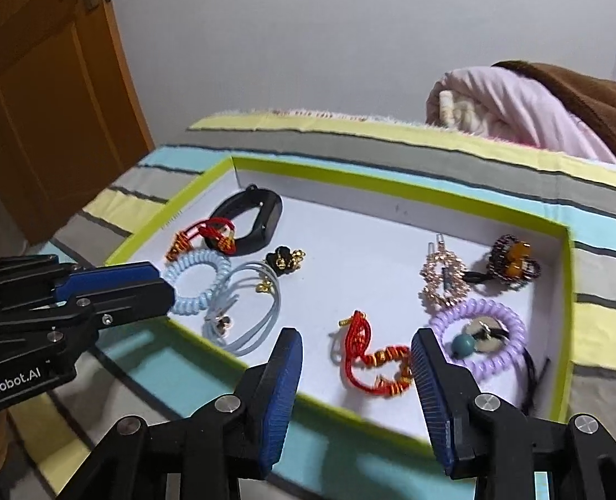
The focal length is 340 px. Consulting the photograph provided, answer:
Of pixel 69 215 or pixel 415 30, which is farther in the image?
pixel 69 215

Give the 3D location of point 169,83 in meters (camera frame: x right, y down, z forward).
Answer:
(-0.570, -0.651, 1.156)

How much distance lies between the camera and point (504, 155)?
287mm

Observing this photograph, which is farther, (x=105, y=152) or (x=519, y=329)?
(x=105, y=152)

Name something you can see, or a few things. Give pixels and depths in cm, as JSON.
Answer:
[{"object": "rose-gold hair clip", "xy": [445, 277], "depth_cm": 18.8}, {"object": "tray", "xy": [573, 264], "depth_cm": 14.5}]

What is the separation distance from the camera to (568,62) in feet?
3.25

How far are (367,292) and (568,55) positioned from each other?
5.166 feet

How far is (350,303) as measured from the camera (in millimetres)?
197

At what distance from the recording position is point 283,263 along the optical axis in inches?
8.51

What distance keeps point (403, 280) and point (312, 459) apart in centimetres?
11.7

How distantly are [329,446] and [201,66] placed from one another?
1323mm

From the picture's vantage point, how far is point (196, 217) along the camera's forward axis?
0.920 ft

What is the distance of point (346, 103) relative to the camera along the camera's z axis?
122.3cm

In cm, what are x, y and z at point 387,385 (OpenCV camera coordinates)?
(3.8, 6.6, 15.4)

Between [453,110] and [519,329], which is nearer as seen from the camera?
[519,329]

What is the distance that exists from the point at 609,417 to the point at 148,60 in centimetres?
150.3

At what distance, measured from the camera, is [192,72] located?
3.707ft

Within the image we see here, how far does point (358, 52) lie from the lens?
1.08 m
